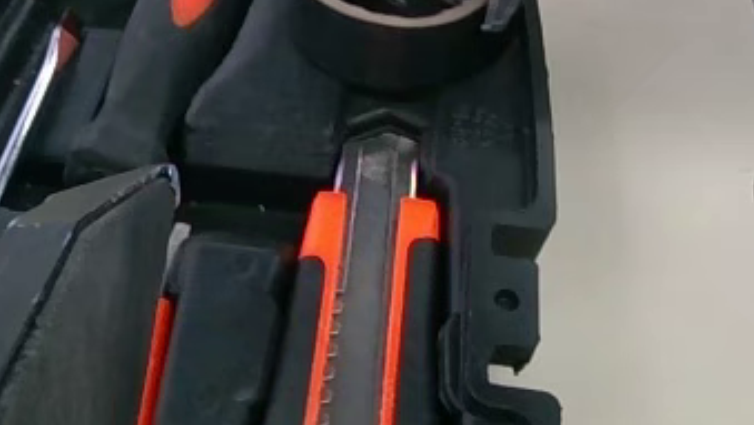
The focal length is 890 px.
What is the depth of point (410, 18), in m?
0.224
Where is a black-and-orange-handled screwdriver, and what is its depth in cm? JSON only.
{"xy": [190, 10], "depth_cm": 22.1}
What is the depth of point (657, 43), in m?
0.259
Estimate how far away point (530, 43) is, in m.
0.215
